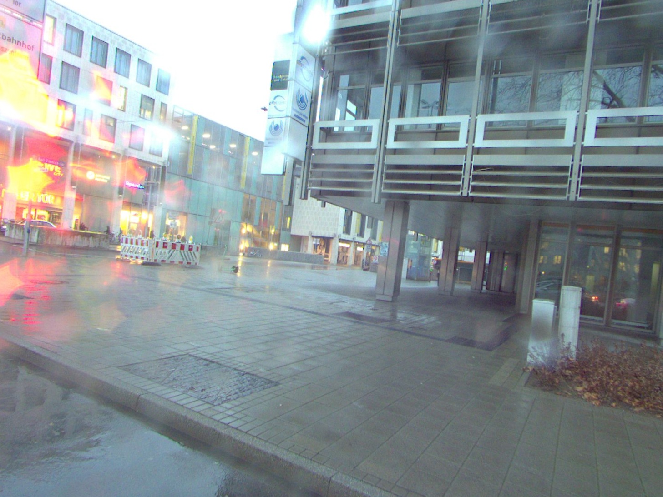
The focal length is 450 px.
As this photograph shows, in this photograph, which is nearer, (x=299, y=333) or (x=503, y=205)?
(x=299, y=333)

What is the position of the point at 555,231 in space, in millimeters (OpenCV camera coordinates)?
(7237, -528, 14461)

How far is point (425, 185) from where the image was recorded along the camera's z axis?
1331cm

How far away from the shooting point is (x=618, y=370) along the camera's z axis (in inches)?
248

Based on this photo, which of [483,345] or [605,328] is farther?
[605,328]

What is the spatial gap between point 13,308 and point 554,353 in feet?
27.4

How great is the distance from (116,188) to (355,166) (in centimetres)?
4235

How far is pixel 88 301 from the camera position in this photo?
8574 millimetres

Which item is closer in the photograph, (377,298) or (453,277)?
(377,298)

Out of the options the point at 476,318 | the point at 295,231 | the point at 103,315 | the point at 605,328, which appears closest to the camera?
the point at 103,315

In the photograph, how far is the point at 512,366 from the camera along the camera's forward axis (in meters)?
6.98

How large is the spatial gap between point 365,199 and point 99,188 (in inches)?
1789

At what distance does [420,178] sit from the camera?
13383 millimetres

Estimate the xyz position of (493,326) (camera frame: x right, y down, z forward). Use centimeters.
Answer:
(413, 191, 1134)

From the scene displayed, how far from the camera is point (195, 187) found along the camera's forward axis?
62.0 metres

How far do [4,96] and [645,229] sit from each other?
675 inches

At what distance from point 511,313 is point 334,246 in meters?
60.9

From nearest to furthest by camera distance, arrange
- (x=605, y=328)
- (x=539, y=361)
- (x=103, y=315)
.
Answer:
(x=539, y=361) → (x=103, y=315) → (x=605, y=328)

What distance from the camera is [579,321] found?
7.14 m

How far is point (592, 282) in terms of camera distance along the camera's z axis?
13.9m

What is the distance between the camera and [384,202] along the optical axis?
14.8 m

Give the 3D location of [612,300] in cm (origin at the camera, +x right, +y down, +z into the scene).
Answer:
(853, 151, 1351)

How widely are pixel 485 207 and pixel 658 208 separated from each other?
13.7 ft
